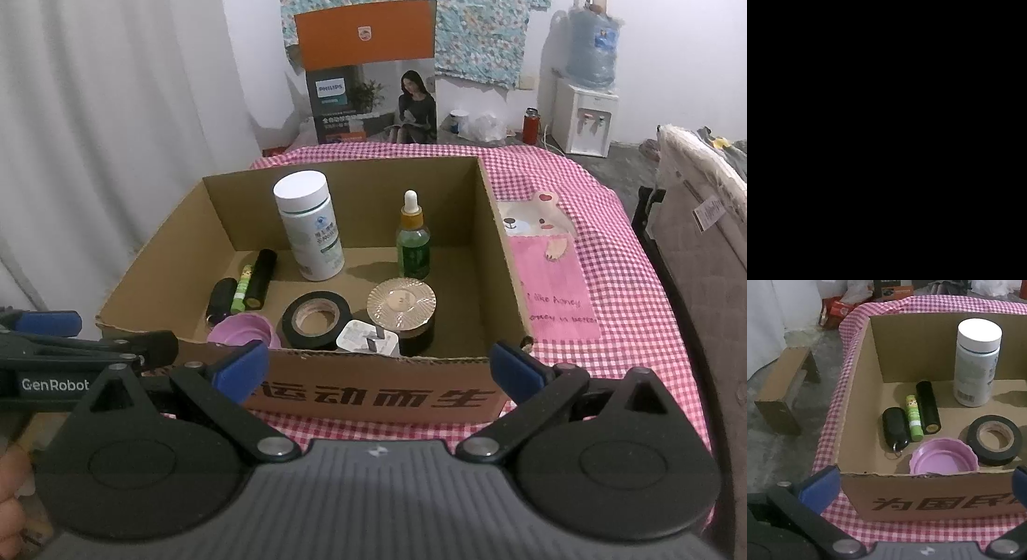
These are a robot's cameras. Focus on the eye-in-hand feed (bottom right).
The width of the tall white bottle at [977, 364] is 2 in.
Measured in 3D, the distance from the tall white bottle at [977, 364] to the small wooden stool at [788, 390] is 32 in.
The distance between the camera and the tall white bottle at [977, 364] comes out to 12 in.
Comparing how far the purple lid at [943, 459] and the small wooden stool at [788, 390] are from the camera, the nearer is the purple lid.
